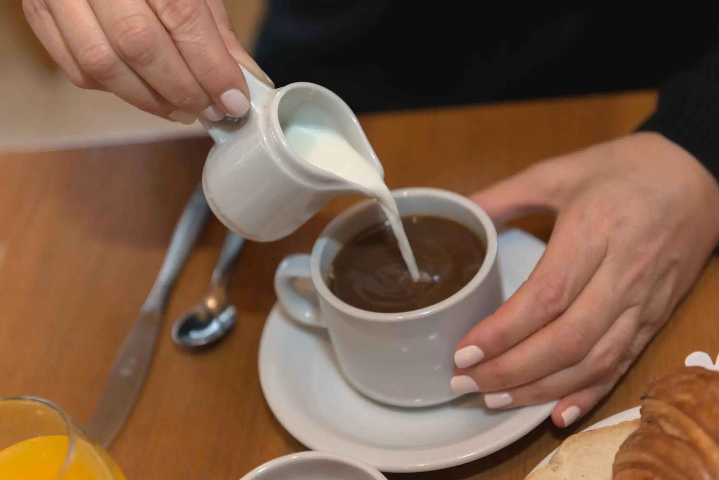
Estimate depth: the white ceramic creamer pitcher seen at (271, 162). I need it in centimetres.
about 42.6 cm
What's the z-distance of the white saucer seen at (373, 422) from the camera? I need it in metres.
about 0.463 m
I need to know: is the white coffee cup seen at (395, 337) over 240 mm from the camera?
yes
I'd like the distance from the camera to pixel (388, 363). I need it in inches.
about 17.5 in
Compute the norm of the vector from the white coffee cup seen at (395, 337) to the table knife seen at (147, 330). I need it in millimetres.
about 151 mm
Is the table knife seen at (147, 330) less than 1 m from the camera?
yes
